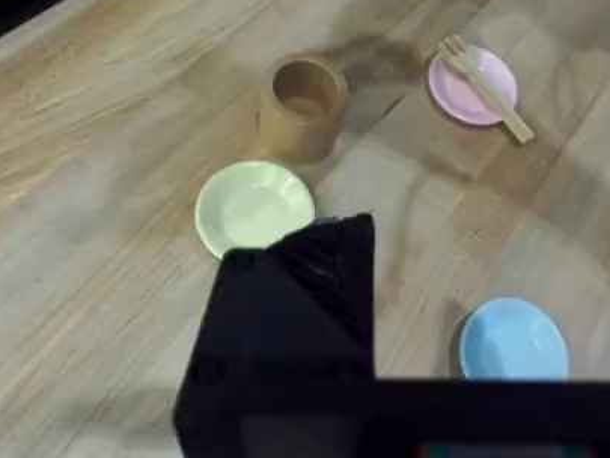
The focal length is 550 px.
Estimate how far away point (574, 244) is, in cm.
43.4
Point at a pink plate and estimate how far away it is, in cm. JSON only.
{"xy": [457, 97], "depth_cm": 46.2}
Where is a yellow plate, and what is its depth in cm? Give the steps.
Location: (255, 202)
Endpoints: (198, 231), (300, 180)
Apparent size = sqrt((300 - 198)**2 + (231 - 180)**2) = 114 px
Physical size ~ 7.8 cm
Depth = focal length * physical size / apparent size = 550 * 7.8 / 114 = 37.6 cm
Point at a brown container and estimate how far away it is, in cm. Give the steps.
Location: (306, 94)
Endpoints: (287, 161), (315, 57)
Apparent size = sqrt((315 - 287)**2 + (161 - 57)**2) = 108 px
Physical size ~ 7.6 cm
Depth = focal length * physical size / apparent size = 550 * 7.6 / 108 = 38.7 cm
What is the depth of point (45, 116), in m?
0.381
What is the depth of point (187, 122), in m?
0.403
